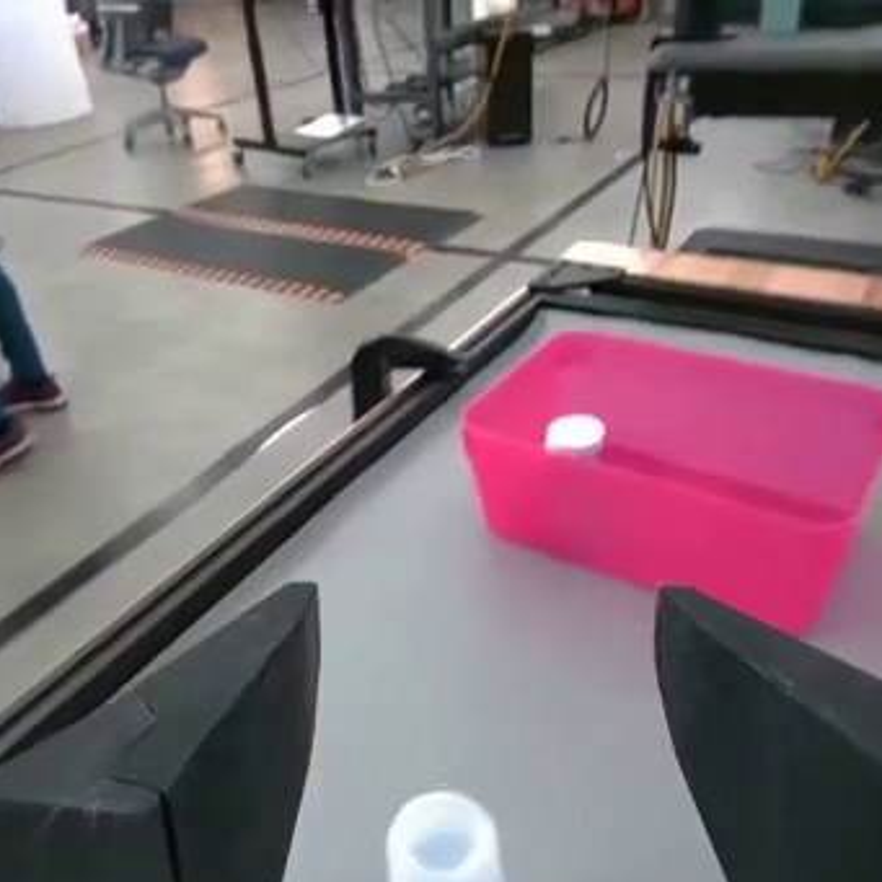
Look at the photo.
gripper advance to level with the pink bin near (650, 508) - 24.5 cm
the white cap near (575, 435) depth along approach from the fingertips - 28.7 cm
the white cap near (575, 435) offset from gripper (L/R) - Right: 6.6 cm
lateral correction for the pink bin - Right: 9.3 cm
